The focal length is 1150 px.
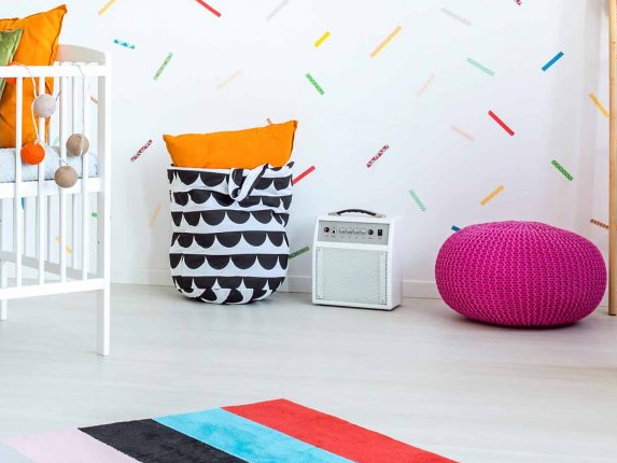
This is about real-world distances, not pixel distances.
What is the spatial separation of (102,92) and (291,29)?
3.68 feet

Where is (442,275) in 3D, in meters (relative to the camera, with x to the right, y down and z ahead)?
(0.38, 0.12, 3.29)

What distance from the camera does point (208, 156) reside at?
355cm

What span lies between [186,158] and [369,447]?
171 cm

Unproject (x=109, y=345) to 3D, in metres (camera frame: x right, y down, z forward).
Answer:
(-0.49, 0.28, 2.80)

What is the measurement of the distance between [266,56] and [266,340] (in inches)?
44.4

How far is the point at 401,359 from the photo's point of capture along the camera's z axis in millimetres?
2779

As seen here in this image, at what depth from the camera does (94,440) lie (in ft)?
6.63

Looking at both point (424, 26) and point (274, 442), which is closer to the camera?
point (274, 442)

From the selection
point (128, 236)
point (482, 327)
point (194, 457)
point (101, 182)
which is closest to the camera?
point (194, 457)

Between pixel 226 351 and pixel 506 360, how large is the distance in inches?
26.5

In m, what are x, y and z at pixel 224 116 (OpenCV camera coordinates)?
(-0.27, -0.37, 3.75)

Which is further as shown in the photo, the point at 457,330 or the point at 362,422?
the point at 457,330

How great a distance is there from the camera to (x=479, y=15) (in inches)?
140

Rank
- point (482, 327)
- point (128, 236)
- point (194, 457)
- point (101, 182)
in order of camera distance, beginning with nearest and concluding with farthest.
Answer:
point (194, 457), point (101, 182), point (482, 327), point (128, 236)

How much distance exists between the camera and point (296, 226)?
3.75 metres

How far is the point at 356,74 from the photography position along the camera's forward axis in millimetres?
3653

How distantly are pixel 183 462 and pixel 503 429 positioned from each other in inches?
24.9

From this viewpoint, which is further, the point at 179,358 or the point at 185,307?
the point at 185,307

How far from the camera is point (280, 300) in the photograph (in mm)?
3573

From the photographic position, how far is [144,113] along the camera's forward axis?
3.81 metres

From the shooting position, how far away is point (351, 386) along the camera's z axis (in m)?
2.50

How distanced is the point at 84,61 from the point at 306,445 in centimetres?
124
